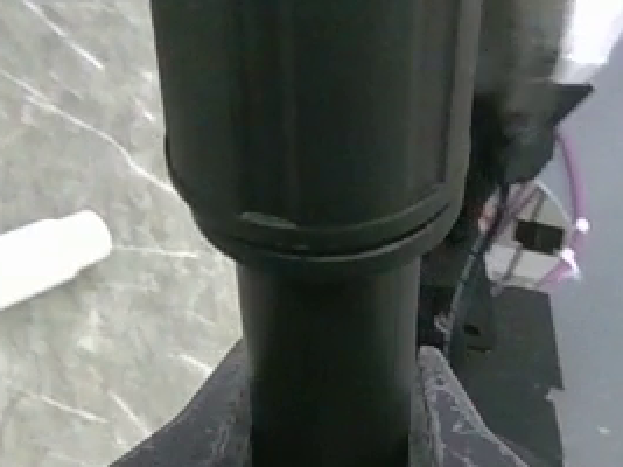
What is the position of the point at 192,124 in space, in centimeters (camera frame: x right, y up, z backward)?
(-1.0, 0.9, -8.6)

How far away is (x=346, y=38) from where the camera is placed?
7.7cm

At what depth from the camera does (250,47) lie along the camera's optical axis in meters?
0.078

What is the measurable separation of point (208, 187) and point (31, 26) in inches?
20.90

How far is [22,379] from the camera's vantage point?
0.463 meters

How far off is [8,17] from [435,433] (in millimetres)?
533

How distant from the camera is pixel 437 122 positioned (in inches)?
3.35

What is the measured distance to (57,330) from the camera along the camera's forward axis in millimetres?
483

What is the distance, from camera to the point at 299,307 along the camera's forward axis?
92 millimetres

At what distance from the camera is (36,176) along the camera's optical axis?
20.83 inches

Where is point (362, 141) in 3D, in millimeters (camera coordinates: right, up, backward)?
(4, 7, -82)

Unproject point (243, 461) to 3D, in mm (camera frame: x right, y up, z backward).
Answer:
(-6, -22, -99)

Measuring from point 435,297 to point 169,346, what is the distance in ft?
0.499

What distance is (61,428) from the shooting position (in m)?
0.456

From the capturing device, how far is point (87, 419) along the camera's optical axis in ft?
1.518
